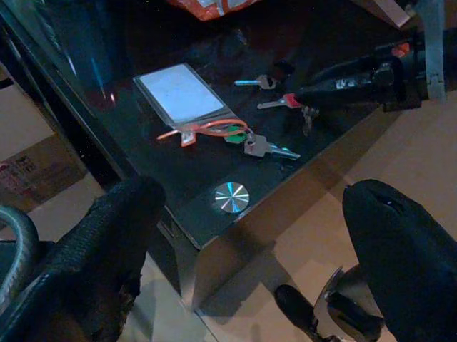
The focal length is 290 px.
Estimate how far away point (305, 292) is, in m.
0.76
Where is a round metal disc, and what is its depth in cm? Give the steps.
Pixel: (231, 197)
Edge pixels: (212, 198), (249, 198)
Size in pixels = 249 - 212 = 37 px
Actual size ≈ 3.3 cm
Depth = focal length · actual size / size in pixels = 290 · 3.3 / 37 = 25.9 cm
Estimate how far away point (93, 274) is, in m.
0.06
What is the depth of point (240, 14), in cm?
40.0
